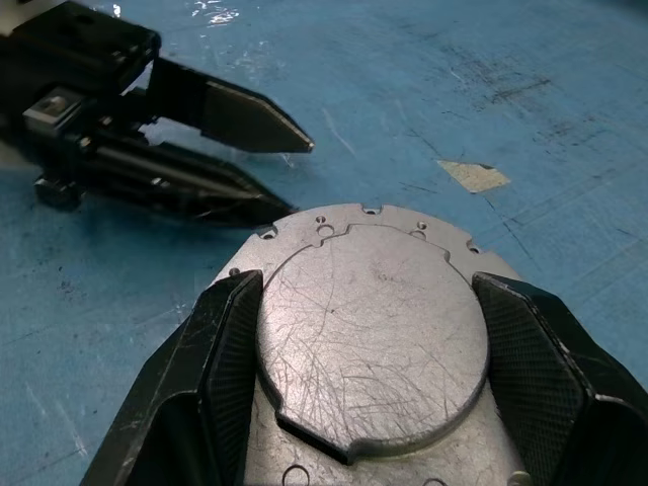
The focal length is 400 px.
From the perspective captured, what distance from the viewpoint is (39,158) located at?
131 mm

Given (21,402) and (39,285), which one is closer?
(21,402)

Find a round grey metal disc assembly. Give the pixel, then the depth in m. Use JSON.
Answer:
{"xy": [370, 349], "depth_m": 0.087}

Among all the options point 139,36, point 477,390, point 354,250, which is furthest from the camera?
point 139,36

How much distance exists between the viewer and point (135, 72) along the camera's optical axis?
0.478 ft

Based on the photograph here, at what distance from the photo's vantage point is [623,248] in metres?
0.171

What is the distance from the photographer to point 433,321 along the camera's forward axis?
0.305ft

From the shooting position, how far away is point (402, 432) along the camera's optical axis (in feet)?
0.250

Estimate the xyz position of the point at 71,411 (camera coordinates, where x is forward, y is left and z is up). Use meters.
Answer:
(0.124, 0.079, -0.051)

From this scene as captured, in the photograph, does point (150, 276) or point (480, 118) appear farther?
point (480, 118)

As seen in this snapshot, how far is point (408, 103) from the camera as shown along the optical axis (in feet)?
0.766

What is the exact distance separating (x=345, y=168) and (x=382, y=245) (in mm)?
96

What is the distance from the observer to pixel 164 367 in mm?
66

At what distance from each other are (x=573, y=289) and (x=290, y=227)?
0.389ft

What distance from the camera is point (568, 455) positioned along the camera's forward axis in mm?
64

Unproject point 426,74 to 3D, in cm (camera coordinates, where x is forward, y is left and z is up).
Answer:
(25.5, -6.7, 11.1)

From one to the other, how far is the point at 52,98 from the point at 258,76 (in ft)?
0.485

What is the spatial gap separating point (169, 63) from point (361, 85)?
0.125 metres
